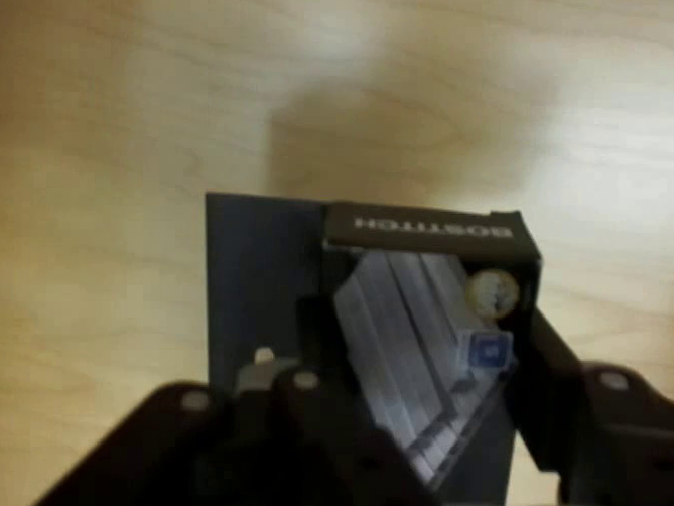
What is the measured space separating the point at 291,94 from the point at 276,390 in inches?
5.14

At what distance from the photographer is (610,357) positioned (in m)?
0.258

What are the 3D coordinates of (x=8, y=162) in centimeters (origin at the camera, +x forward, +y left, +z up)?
(24.4, 11.2, 3.1)

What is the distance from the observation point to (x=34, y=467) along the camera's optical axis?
0.290m

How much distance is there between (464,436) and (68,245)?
0.161 meters

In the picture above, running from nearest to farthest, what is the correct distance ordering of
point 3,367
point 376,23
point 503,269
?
point 503,269
point 376,23
point 3,367

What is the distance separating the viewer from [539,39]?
0.222 meters

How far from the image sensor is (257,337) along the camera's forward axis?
0.625ft

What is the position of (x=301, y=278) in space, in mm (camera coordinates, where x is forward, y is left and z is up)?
(186, 9, -6)

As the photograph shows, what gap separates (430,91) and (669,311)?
0.108 metres

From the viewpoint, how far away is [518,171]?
0.775 feet

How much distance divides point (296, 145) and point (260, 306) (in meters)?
0.069

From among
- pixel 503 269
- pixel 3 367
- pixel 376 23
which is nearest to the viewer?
pixel 503 269

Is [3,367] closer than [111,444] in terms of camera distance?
No

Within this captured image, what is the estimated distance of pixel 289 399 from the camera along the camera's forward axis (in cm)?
11.9

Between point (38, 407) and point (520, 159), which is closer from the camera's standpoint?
point (520, 159)

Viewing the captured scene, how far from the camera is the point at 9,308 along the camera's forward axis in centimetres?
26.4

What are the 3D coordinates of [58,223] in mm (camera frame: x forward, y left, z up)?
(251, 97, 10)

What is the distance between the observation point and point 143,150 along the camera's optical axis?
0.240 m

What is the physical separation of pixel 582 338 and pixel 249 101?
0.447 feet

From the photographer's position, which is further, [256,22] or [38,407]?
[38,407]

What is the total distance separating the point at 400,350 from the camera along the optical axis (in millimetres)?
155

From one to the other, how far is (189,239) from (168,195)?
17 millimetres
